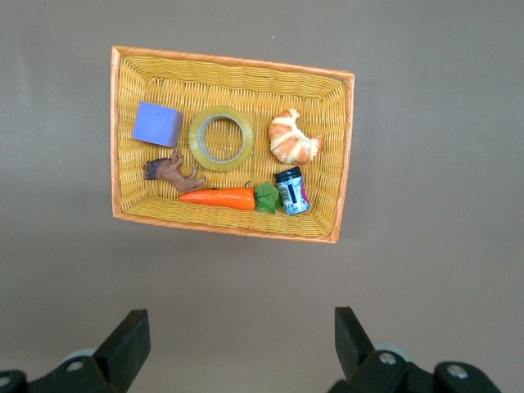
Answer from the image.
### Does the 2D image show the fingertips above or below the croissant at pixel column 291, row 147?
below

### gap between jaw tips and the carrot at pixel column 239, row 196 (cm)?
approximately 40.6 cm

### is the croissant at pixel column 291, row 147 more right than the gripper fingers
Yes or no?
yes

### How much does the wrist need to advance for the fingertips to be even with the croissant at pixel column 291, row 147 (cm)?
approximately 39.2 cm

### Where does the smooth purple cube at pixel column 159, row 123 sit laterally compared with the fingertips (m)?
left: 0.157 m

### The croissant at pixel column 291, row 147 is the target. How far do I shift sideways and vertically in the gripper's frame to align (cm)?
right: 6.2 cm and up: 10.0 cm

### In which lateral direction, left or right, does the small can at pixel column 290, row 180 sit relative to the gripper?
right

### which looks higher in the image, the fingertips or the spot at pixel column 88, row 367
the fingertips

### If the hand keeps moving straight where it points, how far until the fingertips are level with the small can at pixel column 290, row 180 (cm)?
approximately 39.5 cm

